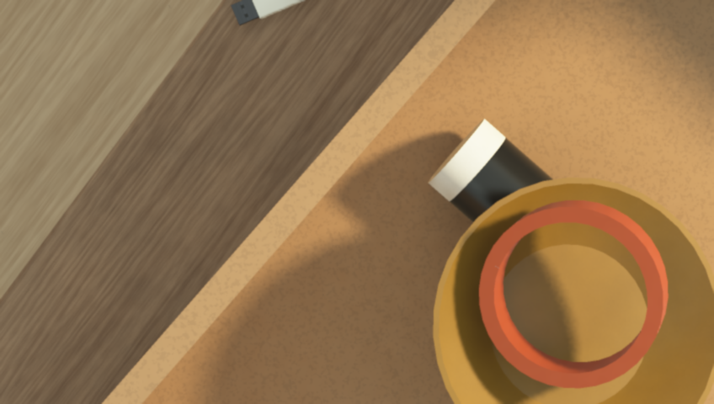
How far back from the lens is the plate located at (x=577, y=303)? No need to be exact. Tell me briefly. The camera is separated from the plate located at (x=577, y=303) by 85 cm.
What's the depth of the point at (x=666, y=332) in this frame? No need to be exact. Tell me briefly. The z-distance from the camera to the point at (x=666, y=332) is 85 cm.
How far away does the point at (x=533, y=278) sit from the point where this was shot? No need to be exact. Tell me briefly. The range from the camera to the point at (x=533, y=278) is 85 cm.
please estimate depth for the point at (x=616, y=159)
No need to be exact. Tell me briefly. The depth of the point at (x=616, y=159) is 90 cm.
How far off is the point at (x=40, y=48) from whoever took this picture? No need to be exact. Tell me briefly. The point at (x=40, y=48) lies at roughly 181 cm from the camera.
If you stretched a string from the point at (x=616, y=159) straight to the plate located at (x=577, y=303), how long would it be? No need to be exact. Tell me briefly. The distance separating the point at (x=616, y=159) and the plate located at (x=577, y=303) is roughly 10 cm.
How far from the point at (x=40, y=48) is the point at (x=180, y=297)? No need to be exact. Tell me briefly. The distance separating the point at (x=180, y=297) and the point at (x=40, y=48) is roughly 96 cm.
